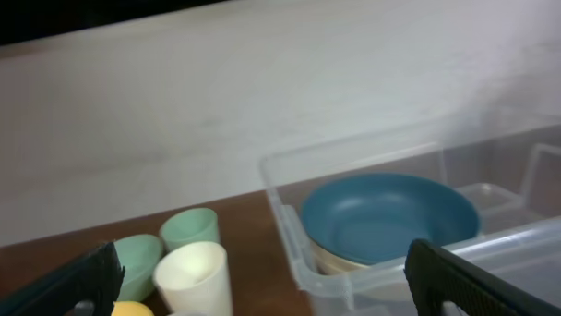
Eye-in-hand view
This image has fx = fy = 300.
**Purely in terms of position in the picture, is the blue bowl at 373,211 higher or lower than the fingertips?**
higher

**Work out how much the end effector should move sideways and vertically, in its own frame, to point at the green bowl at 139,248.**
left: 8.0 inches; down: 10.9 inches

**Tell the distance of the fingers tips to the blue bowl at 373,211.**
15.1 inches

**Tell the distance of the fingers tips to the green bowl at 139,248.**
17.7 inches

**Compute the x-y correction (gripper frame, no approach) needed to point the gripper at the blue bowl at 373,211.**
right: 6.2 inches; down: 8.0 inches

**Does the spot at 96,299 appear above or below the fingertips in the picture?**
below

